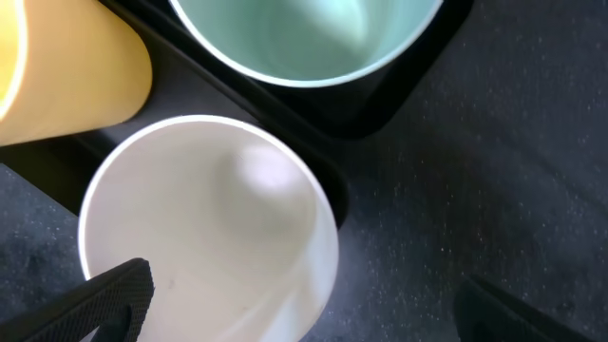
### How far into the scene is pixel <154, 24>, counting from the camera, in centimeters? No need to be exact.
It's about 16 centimeters away.

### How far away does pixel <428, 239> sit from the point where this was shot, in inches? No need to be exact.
Estimated at 7 inches.

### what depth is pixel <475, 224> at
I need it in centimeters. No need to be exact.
17 centimeters.

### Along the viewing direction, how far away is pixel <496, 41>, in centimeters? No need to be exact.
Its depth is about 15 centimeters.

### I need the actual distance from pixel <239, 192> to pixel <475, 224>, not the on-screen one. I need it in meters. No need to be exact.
I'd say 0.13 meters.

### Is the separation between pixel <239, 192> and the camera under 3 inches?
No.

